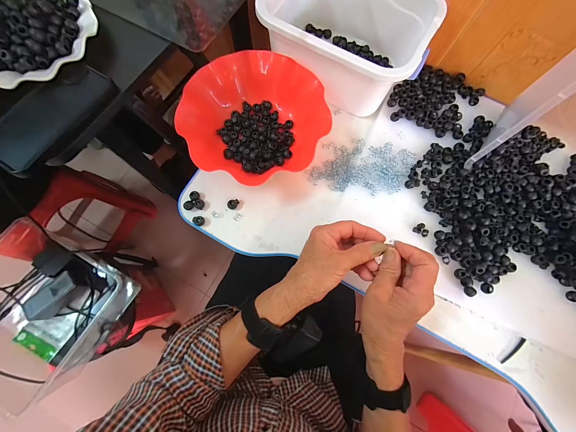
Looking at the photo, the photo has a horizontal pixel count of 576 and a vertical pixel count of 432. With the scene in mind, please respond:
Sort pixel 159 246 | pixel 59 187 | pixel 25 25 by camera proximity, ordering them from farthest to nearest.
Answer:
pixel 159 246, pixel 59 187, pixel 25 25

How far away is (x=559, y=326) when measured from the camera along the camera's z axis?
0.36 metres

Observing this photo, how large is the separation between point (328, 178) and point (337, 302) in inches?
9.13

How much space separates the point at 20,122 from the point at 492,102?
73.9cm

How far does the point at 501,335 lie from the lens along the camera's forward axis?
36.3 centimetres

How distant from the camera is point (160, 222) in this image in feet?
3.37

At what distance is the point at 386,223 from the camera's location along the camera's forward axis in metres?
0.39

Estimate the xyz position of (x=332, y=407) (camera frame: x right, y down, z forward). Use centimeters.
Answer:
(6.9, 29.4, 37.7)

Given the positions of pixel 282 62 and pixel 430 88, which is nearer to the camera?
pixel 282 62

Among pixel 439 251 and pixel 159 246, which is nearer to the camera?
pixel 439 251

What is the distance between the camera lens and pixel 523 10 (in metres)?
0.35

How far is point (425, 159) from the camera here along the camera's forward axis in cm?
41.7

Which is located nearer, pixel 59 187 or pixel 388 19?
pixel 388 19

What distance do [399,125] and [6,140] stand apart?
564 mm

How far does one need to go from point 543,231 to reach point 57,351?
3.464ft

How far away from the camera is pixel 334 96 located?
43.6 cm

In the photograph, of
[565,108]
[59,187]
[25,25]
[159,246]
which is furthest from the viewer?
[159,246]

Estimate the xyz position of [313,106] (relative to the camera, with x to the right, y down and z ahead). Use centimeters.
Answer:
(4.2, -17.9, 40.1)

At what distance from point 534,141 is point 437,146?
0.17 m

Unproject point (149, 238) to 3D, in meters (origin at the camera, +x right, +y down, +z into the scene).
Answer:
(-0.566, 0.092, 1.005)

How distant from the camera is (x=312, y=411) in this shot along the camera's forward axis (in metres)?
0.35

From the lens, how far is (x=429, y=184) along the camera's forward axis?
1.330ft

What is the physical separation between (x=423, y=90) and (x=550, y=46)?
16.7cm
